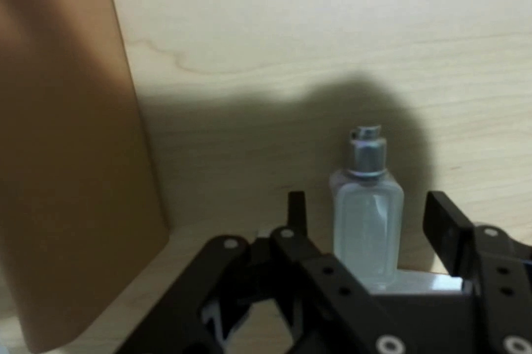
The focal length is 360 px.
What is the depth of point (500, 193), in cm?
18.4
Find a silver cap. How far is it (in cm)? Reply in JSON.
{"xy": [368, 144], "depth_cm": 14.9}
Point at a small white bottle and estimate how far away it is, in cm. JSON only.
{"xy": [368, 194], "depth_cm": 15.3}
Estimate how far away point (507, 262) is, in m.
0.101
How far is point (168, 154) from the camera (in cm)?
16.6
